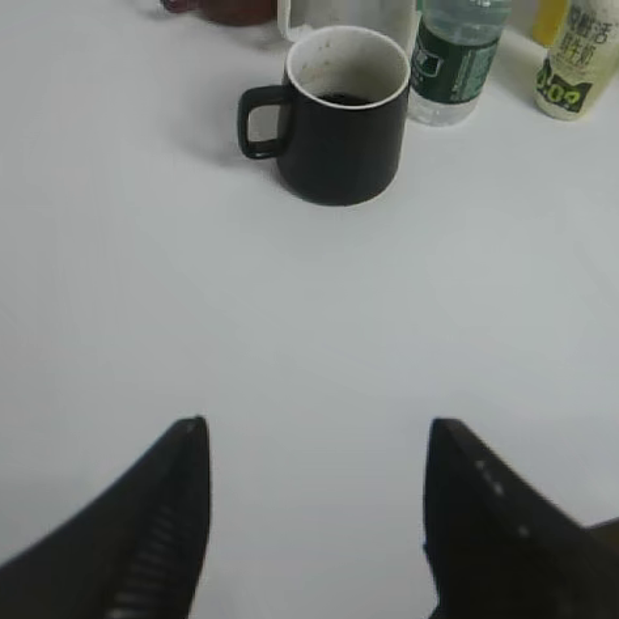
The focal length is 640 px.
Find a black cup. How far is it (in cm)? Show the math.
Location: (350, 118)
Edge pixels: (309, 199), (334, 27)
Apparent size = sqrt((334 - 309)^2 + (199 - 27)^2) = 174 px
Actual size ≈ 11.5 cm
Distance = focal length * actual size / apparent size = 640 * 11.5 / 174 = 42.3 cm
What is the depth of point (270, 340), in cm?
39.1
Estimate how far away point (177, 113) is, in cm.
50.0
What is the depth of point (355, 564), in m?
0.322
